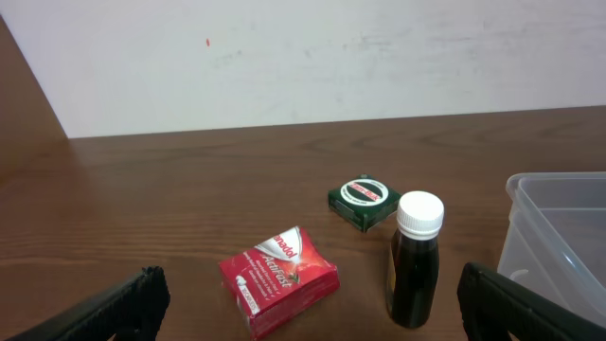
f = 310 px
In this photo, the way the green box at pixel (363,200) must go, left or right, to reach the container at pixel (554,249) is right.
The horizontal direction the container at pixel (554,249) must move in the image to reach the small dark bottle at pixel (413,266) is left.
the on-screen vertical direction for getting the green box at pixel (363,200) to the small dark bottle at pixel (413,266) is down
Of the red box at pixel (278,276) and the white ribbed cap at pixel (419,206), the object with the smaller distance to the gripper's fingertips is the white ribbed cap.
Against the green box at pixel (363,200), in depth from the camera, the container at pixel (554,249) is closer.
